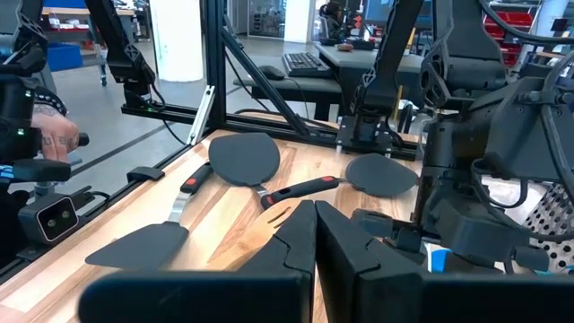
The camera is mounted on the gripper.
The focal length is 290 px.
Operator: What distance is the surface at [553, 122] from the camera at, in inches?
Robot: roughly 8.0 in
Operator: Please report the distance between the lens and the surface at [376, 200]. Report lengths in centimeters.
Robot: roughly 49.4 cm
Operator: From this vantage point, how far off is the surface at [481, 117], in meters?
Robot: roughly 0.235 m
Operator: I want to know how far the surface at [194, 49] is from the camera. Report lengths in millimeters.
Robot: roughly 3762 mm
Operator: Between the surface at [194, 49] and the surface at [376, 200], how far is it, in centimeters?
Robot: roughly 385.6 cm
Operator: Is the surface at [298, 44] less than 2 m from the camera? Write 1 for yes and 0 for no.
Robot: 0
